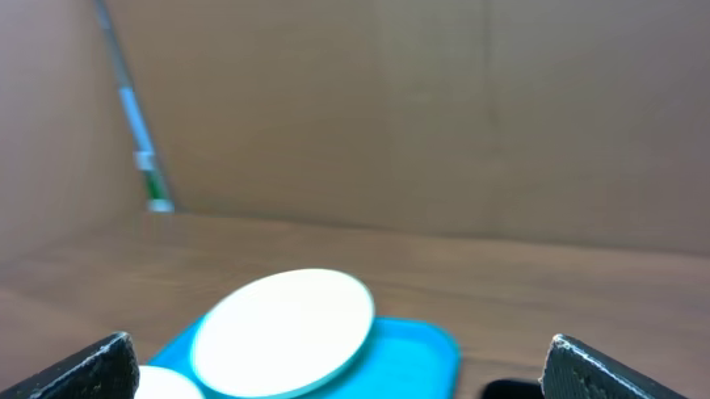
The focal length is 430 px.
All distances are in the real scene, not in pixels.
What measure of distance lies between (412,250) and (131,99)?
0.733 m

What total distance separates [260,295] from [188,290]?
0.559 feet

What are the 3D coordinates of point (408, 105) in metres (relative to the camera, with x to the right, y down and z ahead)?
(0.079, -0.139, 0.637)

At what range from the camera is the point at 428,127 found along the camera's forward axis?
63.6 cm

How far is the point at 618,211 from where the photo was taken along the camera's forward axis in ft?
1.826

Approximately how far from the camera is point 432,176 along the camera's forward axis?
2.172 feet

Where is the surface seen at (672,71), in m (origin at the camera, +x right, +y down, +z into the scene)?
(0.350, -0.141, 0.479)

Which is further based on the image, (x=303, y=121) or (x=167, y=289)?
(x=303, y=121)

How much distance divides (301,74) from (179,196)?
48.2 centimetres

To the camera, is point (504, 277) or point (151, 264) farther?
point (151, 264)

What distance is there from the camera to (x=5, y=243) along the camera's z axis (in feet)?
2.736

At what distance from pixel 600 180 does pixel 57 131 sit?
1018mm

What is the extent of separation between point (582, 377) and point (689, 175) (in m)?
0.552

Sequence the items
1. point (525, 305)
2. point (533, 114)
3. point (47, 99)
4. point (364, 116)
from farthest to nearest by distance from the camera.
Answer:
point (47, 99)
point (364, 116)
point (533, 114)
point (525, 305)

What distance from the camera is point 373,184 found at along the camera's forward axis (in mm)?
718

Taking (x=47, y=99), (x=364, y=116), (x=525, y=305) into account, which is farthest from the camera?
(x=47, y=99)

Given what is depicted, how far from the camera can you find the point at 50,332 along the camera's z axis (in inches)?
21.59

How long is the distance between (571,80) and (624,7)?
90mm

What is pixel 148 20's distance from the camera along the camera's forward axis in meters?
0.826

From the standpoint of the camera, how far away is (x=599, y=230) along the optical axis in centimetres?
57.7

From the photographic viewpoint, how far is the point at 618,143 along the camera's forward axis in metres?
0.529

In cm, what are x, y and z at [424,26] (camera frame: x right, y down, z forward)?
(9.4, -23.6, 58.4)

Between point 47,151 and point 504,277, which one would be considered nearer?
point 504,277
